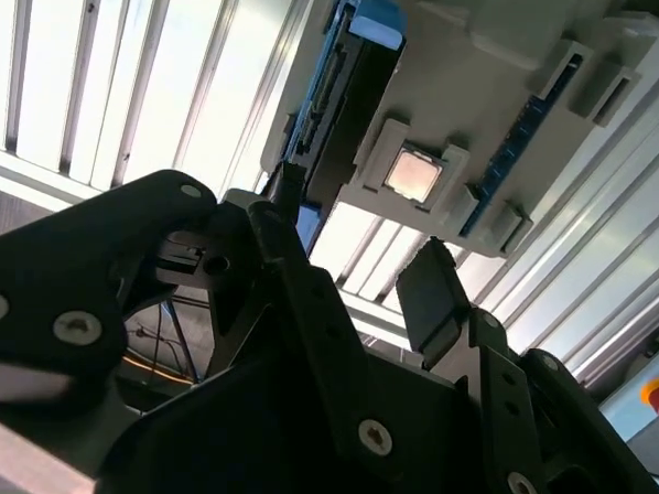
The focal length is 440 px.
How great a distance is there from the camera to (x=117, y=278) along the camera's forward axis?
0.08 metres

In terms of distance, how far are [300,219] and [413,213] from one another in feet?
0.60

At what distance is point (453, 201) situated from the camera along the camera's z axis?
33.2 cm

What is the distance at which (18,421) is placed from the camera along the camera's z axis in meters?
0.06

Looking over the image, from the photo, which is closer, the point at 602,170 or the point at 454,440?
the point at 454,440

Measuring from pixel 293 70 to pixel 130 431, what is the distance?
27.0 cm

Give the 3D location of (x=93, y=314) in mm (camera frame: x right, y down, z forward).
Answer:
(-36, 10, 66)

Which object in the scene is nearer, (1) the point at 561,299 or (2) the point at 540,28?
(2) the point at 540,28

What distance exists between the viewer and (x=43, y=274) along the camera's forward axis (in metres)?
0.07

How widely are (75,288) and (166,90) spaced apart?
0.28 metres

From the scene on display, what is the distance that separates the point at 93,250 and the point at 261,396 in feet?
0.13

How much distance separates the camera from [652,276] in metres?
0.37

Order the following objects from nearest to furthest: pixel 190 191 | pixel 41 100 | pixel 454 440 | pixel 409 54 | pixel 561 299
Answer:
pixel 454 440
pixel 190 191
pixel 409 54
pixel 41 100
pixel 561 299

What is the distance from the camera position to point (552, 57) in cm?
26.9

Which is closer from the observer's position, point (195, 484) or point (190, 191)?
point (195, 484)

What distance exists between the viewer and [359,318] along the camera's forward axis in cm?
40.9

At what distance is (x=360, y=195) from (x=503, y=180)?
0.331 feet

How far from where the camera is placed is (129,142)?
1.077ft

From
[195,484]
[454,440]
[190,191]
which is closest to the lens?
[195,484]

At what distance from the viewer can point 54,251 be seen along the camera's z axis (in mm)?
73

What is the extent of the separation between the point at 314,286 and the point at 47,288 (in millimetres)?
47

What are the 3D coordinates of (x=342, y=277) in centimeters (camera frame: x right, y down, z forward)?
(1.1, 2.7, 38.7)

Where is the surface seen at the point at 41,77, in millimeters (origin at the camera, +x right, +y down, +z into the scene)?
(-202, -119, 304)
